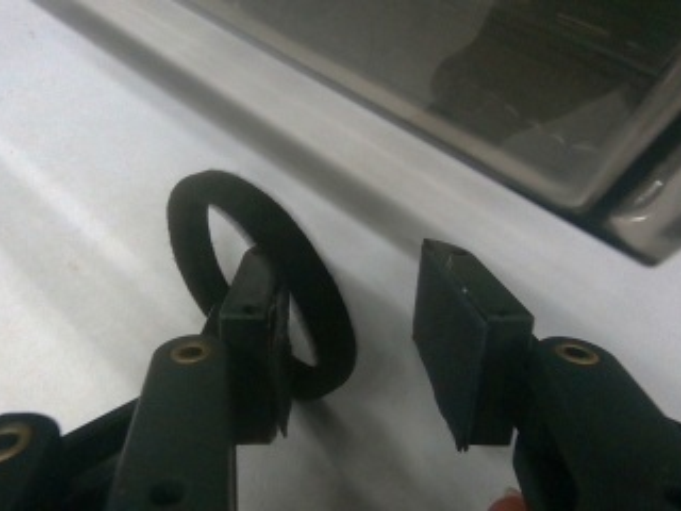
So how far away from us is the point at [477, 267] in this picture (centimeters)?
8.6 centimeters.
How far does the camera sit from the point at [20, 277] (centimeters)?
11.3 centimeters.
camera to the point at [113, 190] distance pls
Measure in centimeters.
12.8 centimeters.
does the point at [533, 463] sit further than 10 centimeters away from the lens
No.
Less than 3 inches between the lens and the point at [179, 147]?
No.
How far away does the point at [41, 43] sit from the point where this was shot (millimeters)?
158 millimeters.
